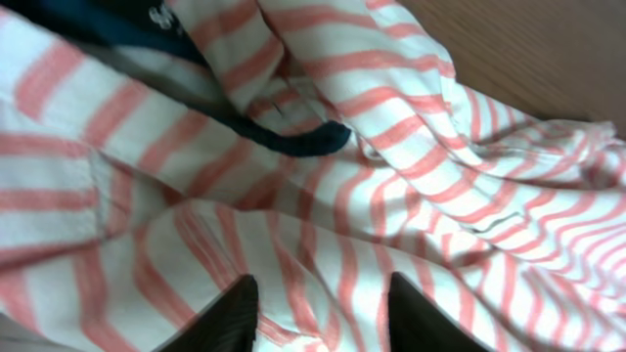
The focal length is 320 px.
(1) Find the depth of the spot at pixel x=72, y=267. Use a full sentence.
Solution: The camera is separated from the spot at pixel x=72, y=267 by 11.6 cm.
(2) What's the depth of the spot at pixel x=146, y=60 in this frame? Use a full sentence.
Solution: The spot at pixel x=146, y=60 has a depth from the camera of 13.8 cm.
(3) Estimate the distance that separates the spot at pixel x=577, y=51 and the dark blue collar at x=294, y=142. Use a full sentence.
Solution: The segment joining the spot at pixel x=577, y=51 and the dark blue collar at x=294, y=142 has a length of 30.1 cm.
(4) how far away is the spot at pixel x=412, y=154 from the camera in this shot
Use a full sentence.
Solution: The distance from the camera to the spot at pixel x=412, y=154 is 15.7 cm.
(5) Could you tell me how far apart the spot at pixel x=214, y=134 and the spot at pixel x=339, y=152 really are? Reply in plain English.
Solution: Straight-line distance, the spot at pixel x=214, y=134 to the spot at pixel x=339, y=152: 6.5 cm.
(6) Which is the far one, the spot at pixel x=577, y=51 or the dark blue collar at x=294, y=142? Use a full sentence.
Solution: Comparing the dark blue collar at x=294, y=142 and the spot at pixel x=577, y=51, the more distant object is the spot at pixel x=577, y=51.
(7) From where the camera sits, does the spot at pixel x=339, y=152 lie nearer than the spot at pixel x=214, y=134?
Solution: No.
